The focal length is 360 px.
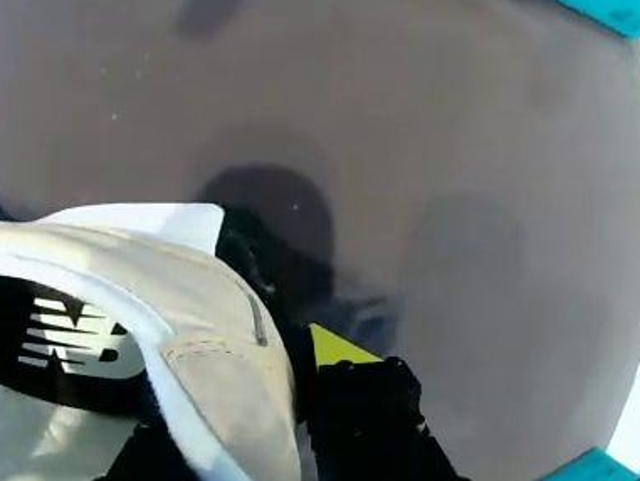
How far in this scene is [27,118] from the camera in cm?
13.2

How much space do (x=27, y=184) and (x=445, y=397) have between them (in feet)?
0.878

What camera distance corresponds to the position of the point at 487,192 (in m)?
0.182

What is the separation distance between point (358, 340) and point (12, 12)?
0.283m

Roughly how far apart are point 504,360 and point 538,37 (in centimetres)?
21.5

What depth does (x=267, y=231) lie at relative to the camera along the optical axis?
0.535 feet

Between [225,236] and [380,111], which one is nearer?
[225,236]

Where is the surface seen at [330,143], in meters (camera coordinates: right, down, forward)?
(0.005, -0.045, 0.163)

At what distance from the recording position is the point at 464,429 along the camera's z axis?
20.2 cm

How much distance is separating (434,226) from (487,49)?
0.113 metres

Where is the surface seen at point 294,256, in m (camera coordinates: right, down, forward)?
(-0.012, 0.008, 0.167)

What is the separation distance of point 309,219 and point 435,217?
0.066 m

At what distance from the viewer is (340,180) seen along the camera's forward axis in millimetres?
166

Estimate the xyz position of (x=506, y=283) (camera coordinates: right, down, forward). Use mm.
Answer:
(112, 28, 191)

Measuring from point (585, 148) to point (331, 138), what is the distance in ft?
0.624

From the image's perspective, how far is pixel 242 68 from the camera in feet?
0.496

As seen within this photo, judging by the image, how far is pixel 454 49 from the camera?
6.65 inches

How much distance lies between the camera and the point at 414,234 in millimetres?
176

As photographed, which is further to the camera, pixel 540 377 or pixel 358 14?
pixel 540 377

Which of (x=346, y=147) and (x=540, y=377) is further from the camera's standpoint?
(x=540, y=377)

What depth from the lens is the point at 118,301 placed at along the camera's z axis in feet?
0.217
